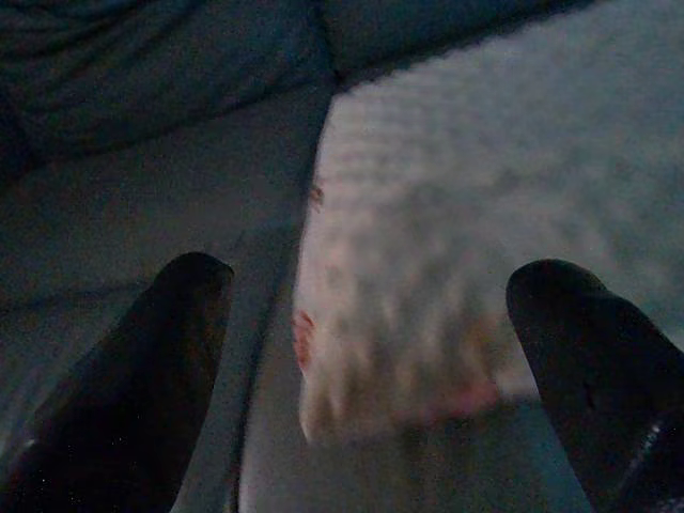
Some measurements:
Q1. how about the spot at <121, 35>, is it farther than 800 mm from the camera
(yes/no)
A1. No.

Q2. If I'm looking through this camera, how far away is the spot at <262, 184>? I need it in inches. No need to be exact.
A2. 17 in.

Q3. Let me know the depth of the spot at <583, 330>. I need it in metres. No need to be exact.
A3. 0.08 m.

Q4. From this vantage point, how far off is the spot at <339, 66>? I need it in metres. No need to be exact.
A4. 0.55 m.

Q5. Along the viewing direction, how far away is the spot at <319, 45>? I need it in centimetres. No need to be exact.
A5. 54 cm.

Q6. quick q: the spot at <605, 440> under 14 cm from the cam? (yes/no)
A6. Yes.

